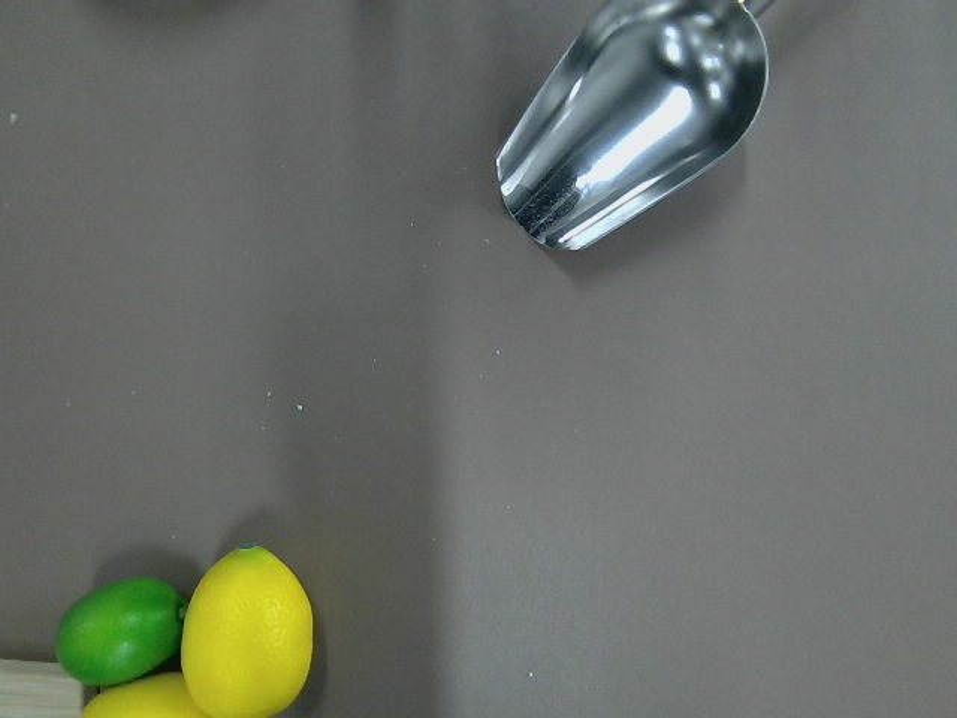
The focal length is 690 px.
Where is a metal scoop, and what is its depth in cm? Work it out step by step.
Pixel: (655, 90)
Edges: (565, 52), (711, 164)
Span in pixels = sqrt((711 - 565)**2 + (164 - 52)**2) = 184 px
Physical span ~ 9.4 cm
Distance = focal length * physical span / span in pixels = 690 * 9.4 / 184 = 35.2 cm
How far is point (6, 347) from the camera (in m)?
0.412
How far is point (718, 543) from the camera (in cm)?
37.7
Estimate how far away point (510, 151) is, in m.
0.371
